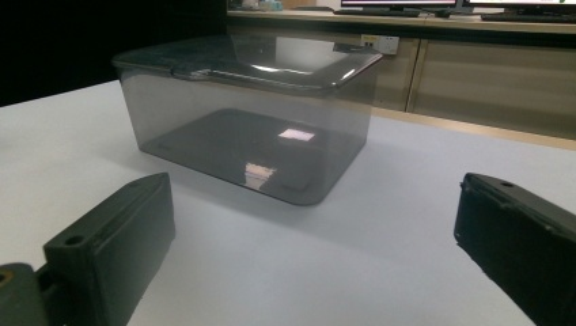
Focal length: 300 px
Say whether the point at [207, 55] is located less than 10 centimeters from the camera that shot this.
No.
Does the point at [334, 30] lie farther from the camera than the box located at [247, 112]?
Yes.
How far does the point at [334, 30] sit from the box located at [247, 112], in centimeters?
134.3 centimeters.
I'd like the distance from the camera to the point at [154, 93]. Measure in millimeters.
271 millimeters.
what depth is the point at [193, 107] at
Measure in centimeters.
25.3 centimeters.
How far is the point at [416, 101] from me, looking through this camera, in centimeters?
143.7 centimeters.
